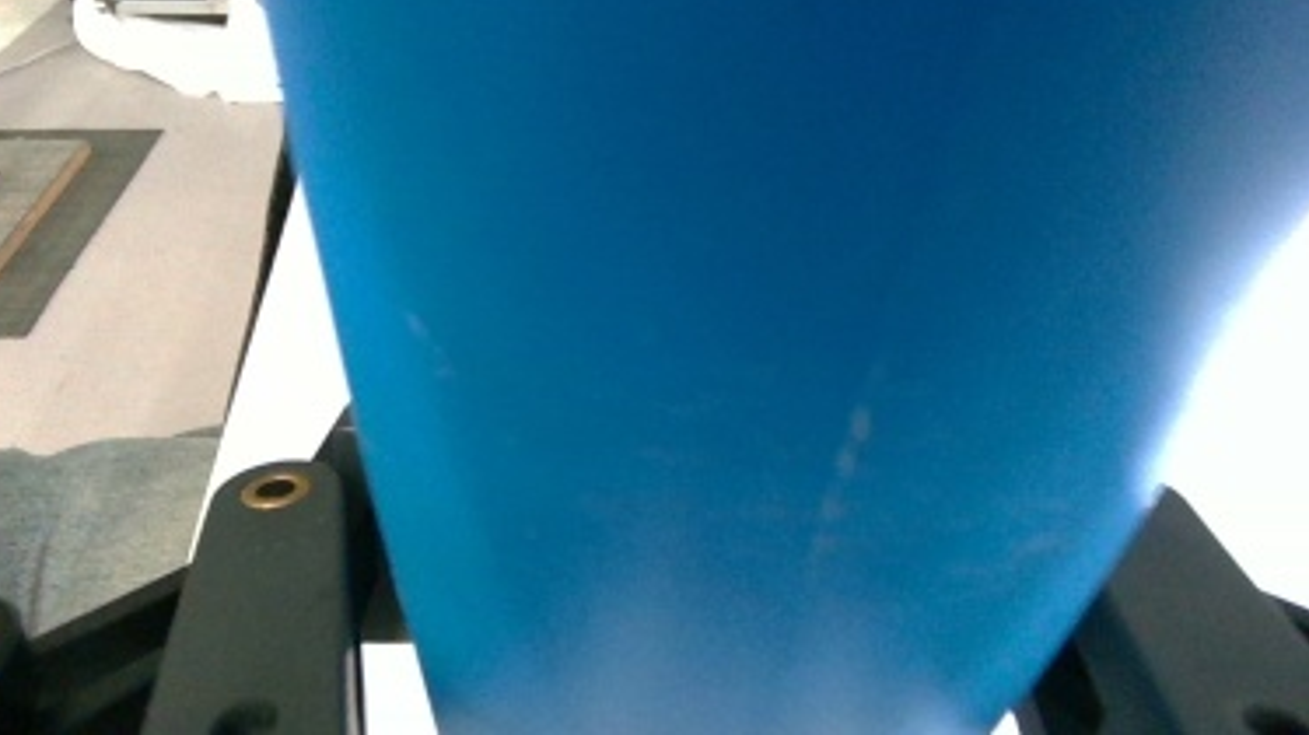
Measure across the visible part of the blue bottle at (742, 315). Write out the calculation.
Real size ~ 5.7 cm
Endpoints: (334, 315), (1223, 315)
Apparent size = 1223 - 334 = 889 px
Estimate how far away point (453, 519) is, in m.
0.06
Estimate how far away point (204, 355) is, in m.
1.13
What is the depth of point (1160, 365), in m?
0.05
